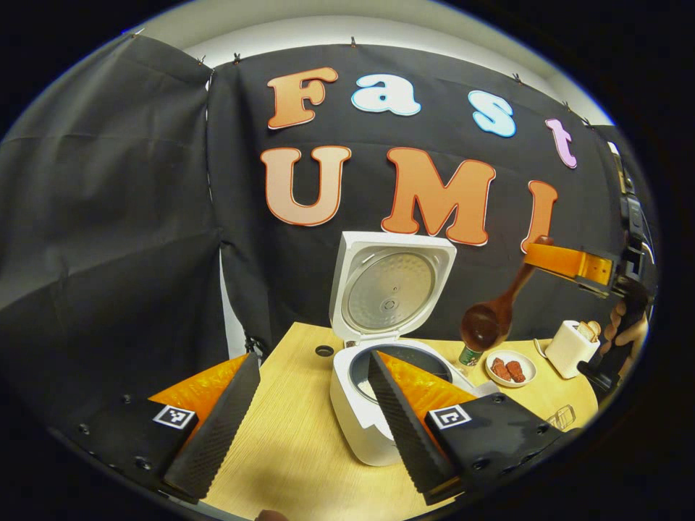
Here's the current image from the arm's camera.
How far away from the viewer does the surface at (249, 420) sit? 12.5 inches.
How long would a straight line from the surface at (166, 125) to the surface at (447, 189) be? Close to 37.8 inches.
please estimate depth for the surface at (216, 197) I'd say 30.0 inches.
